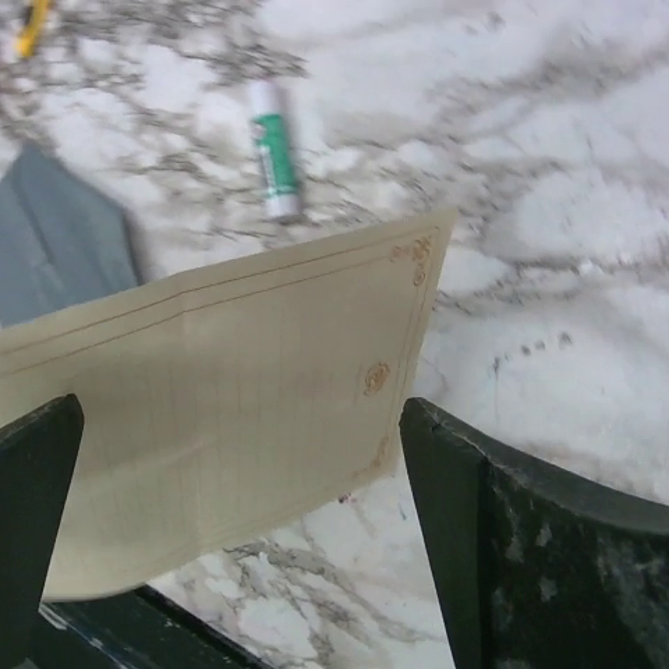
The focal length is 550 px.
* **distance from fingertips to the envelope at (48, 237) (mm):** 338
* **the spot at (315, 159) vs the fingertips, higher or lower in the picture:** higher
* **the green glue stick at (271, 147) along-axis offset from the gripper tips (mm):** 212
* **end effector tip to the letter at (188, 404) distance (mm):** 31
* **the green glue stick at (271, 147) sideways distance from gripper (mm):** right 13
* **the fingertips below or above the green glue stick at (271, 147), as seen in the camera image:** below
